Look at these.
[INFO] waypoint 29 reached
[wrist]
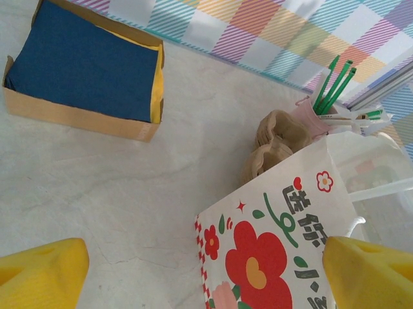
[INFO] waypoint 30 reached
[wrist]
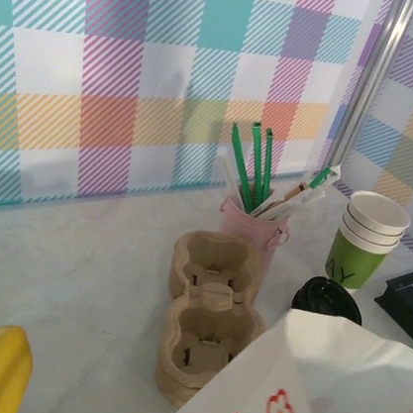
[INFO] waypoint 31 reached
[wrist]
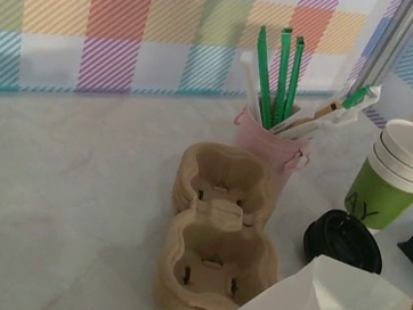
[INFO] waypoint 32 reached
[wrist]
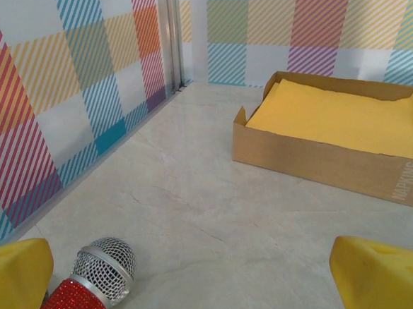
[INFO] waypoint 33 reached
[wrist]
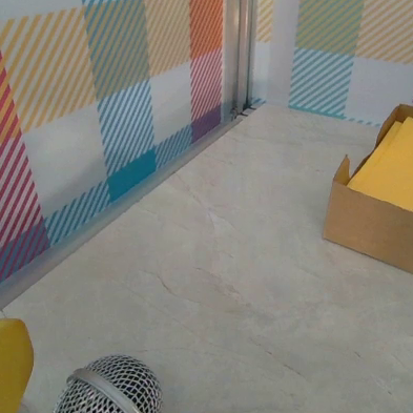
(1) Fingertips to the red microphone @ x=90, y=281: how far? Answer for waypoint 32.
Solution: 5.2 in.
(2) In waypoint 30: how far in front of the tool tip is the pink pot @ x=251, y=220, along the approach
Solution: 15.0 in.
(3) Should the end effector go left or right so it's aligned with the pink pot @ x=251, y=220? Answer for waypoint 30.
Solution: Right.
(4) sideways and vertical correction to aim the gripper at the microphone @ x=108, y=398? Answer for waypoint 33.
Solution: 2.1 in left and 3.4 in down.
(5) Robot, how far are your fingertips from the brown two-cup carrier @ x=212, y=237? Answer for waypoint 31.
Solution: 13.8 in.
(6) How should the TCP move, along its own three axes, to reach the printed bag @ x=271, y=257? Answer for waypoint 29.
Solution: 2.7 in right, 5.2 in down and 4.5 in forward.
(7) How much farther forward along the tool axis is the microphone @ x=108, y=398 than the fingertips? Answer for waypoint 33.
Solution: 1.9 in.
